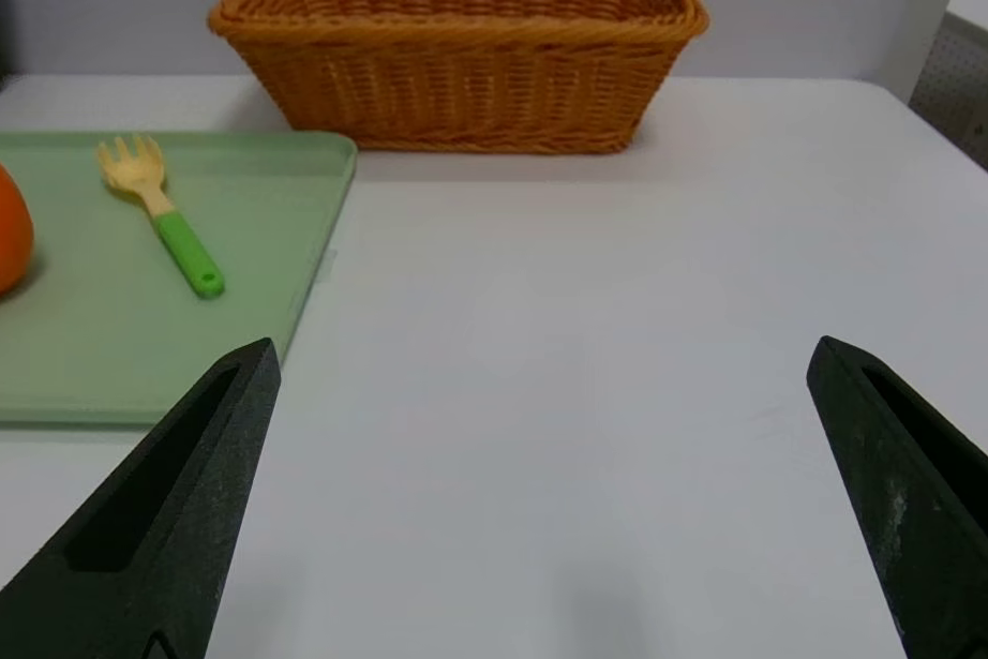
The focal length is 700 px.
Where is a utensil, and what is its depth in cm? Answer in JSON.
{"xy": [135, 173], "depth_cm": 41.2}
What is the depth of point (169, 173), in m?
0.43
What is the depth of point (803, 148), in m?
0.47
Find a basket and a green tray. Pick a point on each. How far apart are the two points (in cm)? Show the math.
Basket: pixel (459, 76), depth ≈ 41.0 cm
Green tray: pixel (92, 346), depth ≈ 30.0 cm
Gap in the image plane ≈ 22.8 cm
Depth gap = 41.0 − 30.0 = 11.0 cm
Distance = √(gap in the image plane² + depth gap²) = √(22.8² + 11.0²) = 25.3 cm
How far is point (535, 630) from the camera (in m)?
0.20
